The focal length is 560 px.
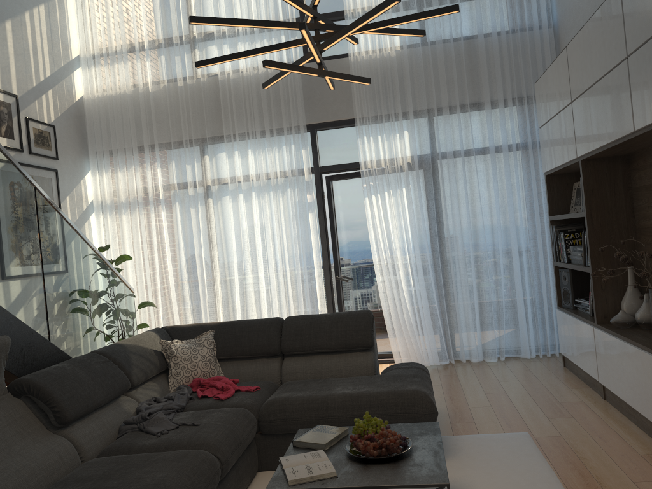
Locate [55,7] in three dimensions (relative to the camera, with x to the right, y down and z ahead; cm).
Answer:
(-270, -236, 564)

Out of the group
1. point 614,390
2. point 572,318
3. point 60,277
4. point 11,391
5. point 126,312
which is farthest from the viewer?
point 572,318

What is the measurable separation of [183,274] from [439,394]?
2.91 m

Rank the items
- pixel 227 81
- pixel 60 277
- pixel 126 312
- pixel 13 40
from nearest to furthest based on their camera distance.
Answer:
pixel 60 277
pixel 126 312
pixel 13 40
pixel 227 81

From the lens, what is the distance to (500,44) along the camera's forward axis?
5365mm

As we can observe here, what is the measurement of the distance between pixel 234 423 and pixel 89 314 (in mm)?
1407

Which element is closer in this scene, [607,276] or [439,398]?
[607,276]

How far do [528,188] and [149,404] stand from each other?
390cm

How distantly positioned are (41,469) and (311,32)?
4.77 meters

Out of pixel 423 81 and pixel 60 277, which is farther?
pixel 423 81

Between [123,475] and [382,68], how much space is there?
434 centimetres

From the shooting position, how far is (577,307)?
458 centimetres

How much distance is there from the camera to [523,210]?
5.39 m

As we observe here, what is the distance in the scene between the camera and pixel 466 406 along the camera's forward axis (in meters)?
4.07

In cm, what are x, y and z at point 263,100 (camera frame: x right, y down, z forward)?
(-62, -142, 559)

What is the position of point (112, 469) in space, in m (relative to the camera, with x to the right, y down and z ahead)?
(-0.90, 0.94, 2.37)

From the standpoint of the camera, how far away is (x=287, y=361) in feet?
12.8

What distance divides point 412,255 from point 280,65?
3.34 metres

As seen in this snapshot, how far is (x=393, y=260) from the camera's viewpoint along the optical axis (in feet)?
17.4

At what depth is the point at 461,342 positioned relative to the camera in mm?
5342

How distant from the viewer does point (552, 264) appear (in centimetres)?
538

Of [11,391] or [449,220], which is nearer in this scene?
[11,391]

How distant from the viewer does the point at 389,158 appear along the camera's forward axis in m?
5.40
